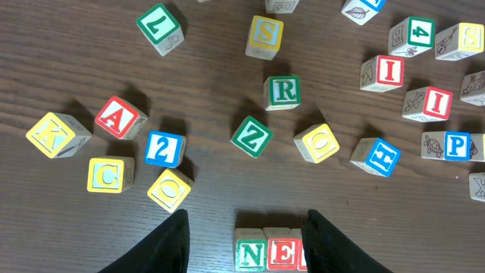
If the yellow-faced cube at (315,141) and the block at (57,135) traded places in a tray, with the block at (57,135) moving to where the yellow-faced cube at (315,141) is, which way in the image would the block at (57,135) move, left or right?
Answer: right
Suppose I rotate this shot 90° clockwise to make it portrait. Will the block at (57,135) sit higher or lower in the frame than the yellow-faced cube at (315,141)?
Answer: higher
